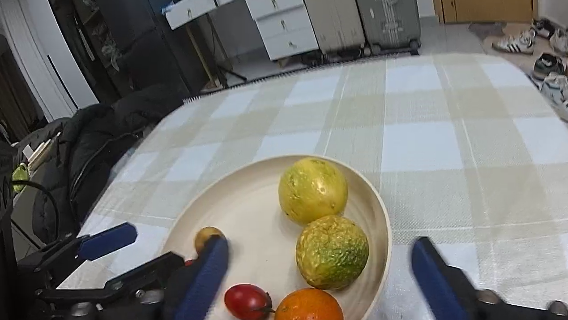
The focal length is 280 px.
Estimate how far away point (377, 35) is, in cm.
154.9
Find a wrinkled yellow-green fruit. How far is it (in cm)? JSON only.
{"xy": [333, 247], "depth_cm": 15.6}
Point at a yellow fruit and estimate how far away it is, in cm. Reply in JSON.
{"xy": [313, 186], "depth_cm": 19.2}
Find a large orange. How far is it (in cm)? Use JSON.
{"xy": [308, 318], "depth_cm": 13.5}
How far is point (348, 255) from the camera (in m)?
0.155
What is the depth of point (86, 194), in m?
0.552
